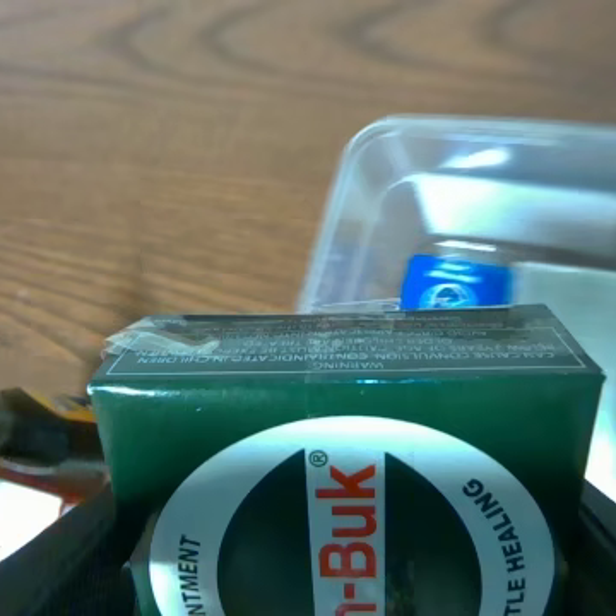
How would the gripper need to translate, in its own coordinates, for its tips to touch the green Zam-Buk box at pixel (353, 445) in cm? No need to be exact.
Approximately 0 cm to the right, 3 cm up and 2 cm back.

